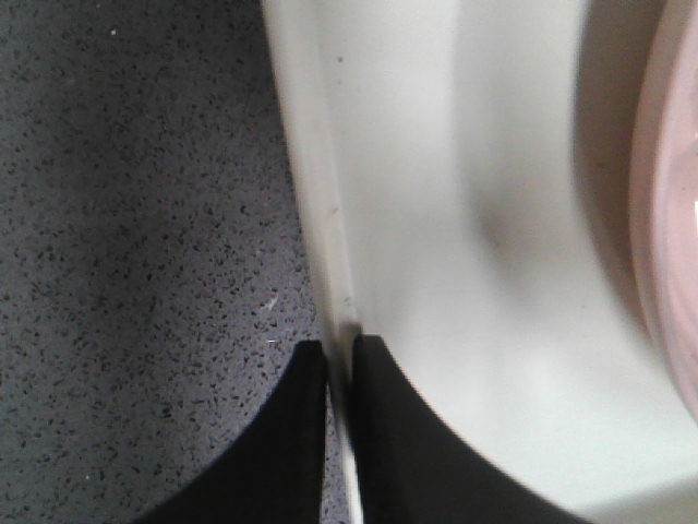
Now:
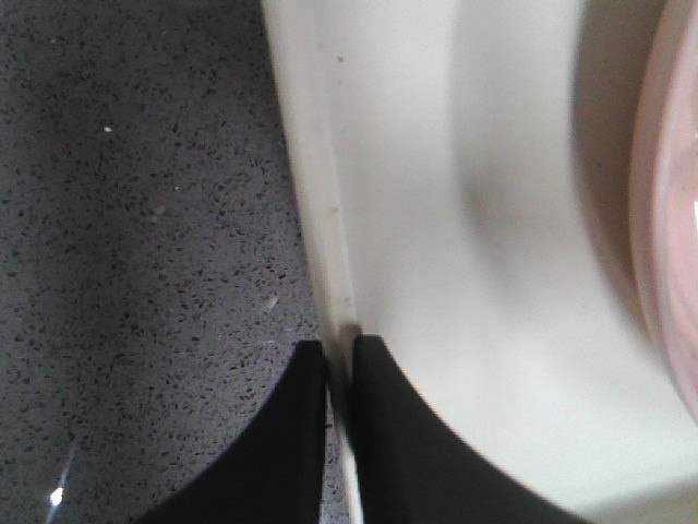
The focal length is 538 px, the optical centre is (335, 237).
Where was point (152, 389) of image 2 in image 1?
[195, 107]
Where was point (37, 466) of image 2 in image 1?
[75, 171]
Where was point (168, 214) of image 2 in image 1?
out of view
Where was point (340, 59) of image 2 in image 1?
moved
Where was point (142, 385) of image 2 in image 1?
[185, 102]
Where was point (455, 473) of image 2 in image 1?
on the gripper
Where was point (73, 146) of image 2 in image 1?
out of view
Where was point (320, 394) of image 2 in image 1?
on the gripper
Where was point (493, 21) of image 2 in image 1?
out of view
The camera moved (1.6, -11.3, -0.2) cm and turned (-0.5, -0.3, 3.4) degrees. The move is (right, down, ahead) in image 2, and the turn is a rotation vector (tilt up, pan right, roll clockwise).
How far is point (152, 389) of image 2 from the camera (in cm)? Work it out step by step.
Match in image 1: (195, 107)
Lens distortion: small
With the camera's turn undone = (195, 107) rotated by (0.5, 0.3, -3.4) degrees = (190, 111)
Parallax in y = 111 - 389 = -278 px
Pixels from centre = 111 - 237 = -126 px
Depth = (focal length * move down - pixels from centre * move ahead) / parallax = (538 * (-11.3) - (-126) * (-0.2)) / (-278) = (-6079.4 - 25.2) / (-278) = -6104.6 / (-278) = 22.0 cm
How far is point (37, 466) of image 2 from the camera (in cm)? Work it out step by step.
Match in image 1: (75, 171)
Lens distortion: small
With the camera's turn undone = (75, 171) rotated by (0.5, 0.3, -3.4) degrees = (75, 182)
Parallax in y = 182 - 466 = -284 px
Pixels from centre = 182 - 237 = -55 px
Depth = (focal length * move down - pixels from centre * move ahead) / parallax = (538 * (-11.3) - (-55) * (-0.2)) / (-284) = (-6079.4 - 11) / (-284) = -6090.4 / (-284) = 21.4 cm
